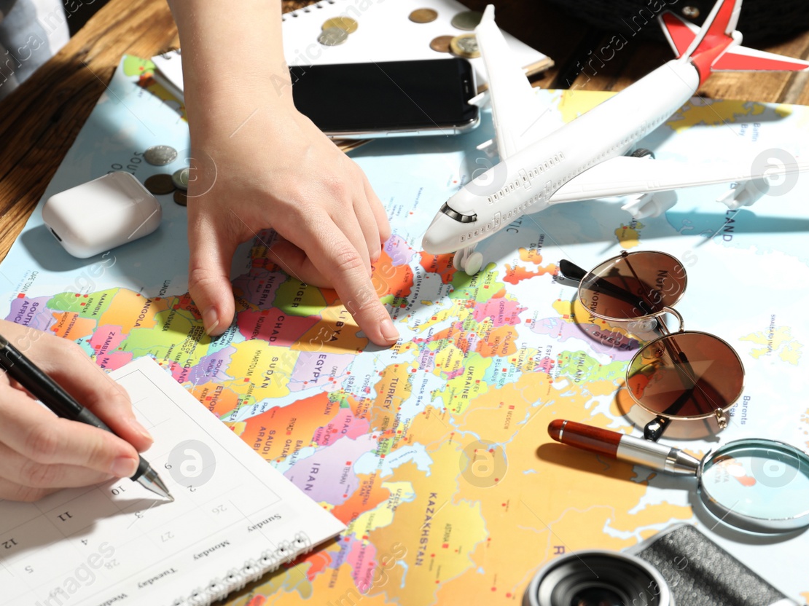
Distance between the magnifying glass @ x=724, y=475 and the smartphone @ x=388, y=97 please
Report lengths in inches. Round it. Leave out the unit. 14
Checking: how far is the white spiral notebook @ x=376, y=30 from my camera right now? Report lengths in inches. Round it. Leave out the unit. 36
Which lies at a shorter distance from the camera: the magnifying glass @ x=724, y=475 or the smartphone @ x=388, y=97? magnifying glass
